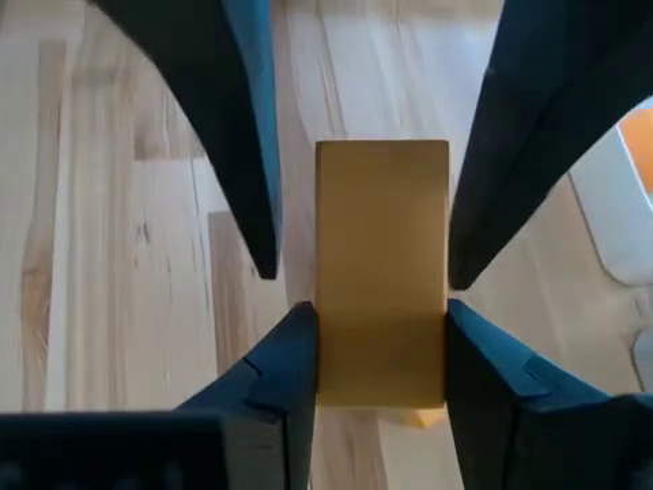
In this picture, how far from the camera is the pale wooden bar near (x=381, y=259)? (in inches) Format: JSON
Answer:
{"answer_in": 3.8}
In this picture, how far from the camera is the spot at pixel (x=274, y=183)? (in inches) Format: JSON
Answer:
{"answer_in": 3.4}
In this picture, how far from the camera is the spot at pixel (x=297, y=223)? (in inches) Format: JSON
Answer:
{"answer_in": 11.5}
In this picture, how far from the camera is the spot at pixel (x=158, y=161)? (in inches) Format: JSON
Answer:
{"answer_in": 11.4}
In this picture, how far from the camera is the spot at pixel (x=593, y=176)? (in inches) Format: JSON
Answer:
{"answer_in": 12.8}
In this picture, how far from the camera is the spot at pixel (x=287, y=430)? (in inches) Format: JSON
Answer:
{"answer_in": 2.6}
